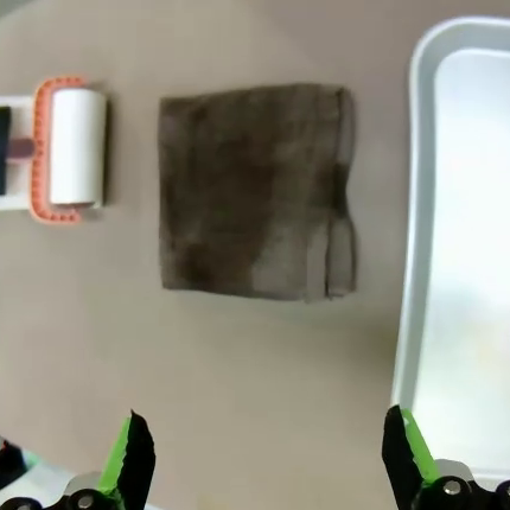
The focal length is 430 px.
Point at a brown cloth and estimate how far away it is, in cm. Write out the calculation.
Position in the image: (256, 159)
Edge pixels: (256, 88), (256, 297)
Apparent size = 297 - 88 = 209 px
Actual size ≈ 16.3 cm
Depth = focal length · actual size / apparent size = 430 · 16.3 / 209 = 33.5 cm
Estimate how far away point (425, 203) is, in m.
0.27
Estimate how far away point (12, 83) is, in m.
0.43
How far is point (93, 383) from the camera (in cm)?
44.5
